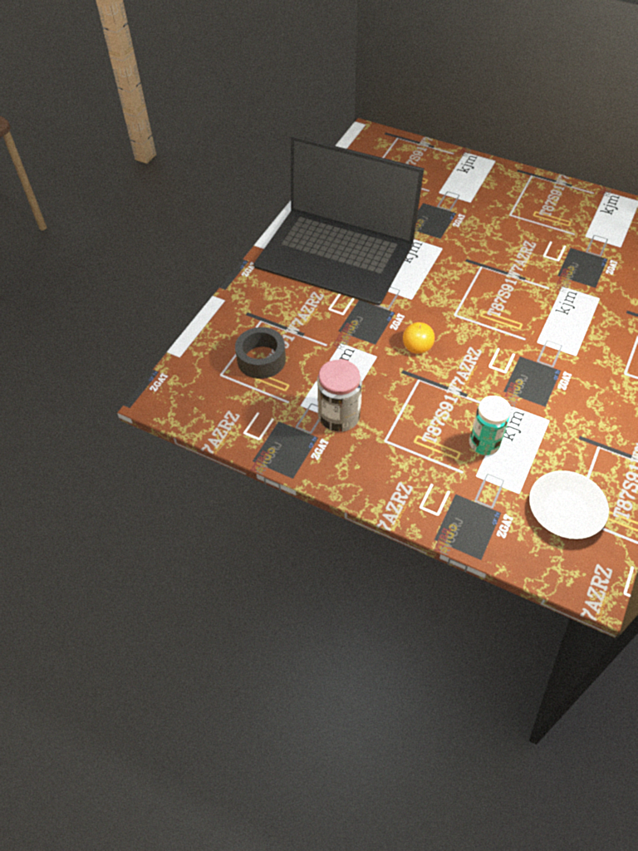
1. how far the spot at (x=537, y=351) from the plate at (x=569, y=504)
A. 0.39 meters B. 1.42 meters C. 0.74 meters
A. 0.39 meters
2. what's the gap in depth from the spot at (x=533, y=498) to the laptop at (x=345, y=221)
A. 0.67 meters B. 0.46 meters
B. 0.46 meters
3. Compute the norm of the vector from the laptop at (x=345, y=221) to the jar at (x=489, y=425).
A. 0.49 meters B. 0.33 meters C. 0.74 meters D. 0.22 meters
C. 0.74 meters
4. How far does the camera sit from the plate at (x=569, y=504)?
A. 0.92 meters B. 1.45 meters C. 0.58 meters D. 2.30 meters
B. 1.45 meters
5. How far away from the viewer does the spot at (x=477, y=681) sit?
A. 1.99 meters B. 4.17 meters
A. 1.99 meters
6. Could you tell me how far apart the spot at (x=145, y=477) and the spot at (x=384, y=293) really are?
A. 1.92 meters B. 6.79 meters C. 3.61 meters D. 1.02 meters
D. 1.02 meters
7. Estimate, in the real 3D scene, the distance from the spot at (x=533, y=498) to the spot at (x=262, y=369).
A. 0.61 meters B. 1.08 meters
A. 0.61 meters
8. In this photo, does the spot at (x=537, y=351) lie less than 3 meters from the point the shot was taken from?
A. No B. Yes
B. Yes
